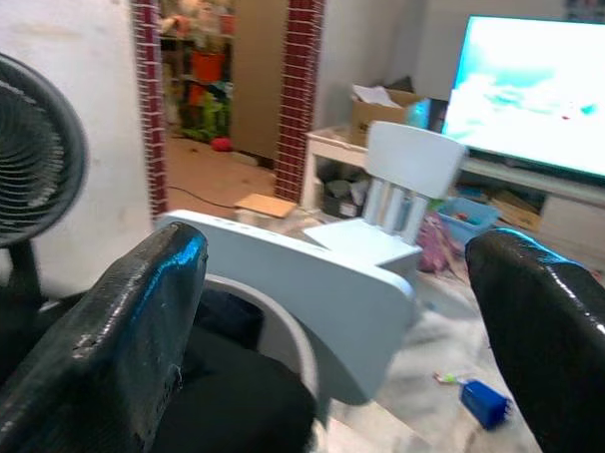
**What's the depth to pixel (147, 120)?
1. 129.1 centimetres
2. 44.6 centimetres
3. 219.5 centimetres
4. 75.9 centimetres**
1

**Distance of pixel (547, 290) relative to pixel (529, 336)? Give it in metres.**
0.011 metres

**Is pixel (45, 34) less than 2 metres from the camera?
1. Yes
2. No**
1

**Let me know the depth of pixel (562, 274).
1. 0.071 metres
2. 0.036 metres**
1

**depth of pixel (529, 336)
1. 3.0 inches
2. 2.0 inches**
1

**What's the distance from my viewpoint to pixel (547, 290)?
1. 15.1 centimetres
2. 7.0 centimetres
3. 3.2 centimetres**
2

